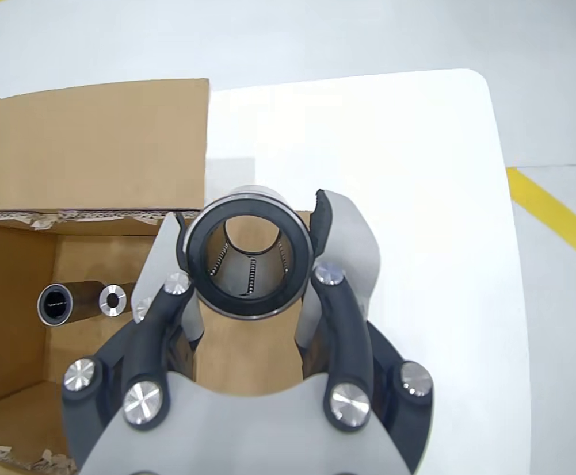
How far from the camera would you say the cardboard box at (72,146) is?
Approximately 22.3 cm
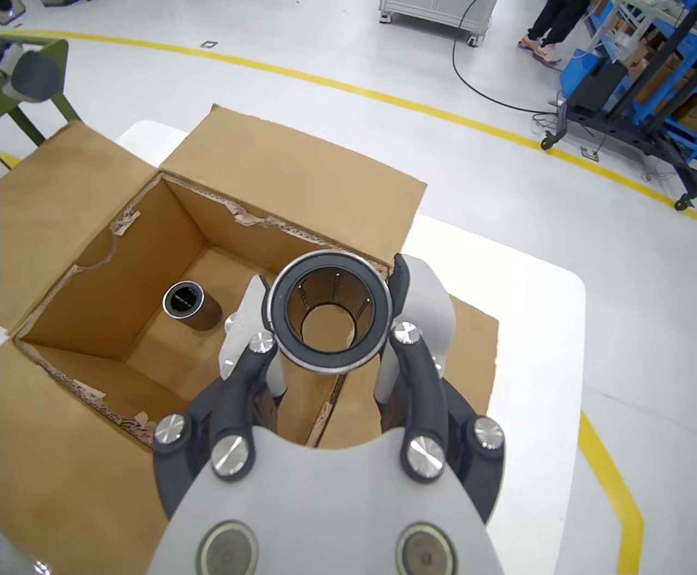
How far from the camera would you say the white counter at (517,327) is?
Approximately 41.0 cm
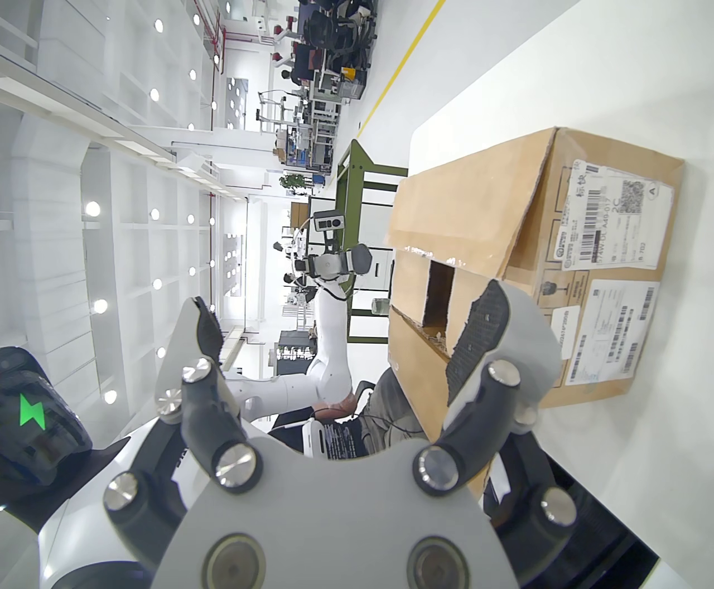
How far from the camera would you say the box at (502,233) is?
Approximately 22.7 cm
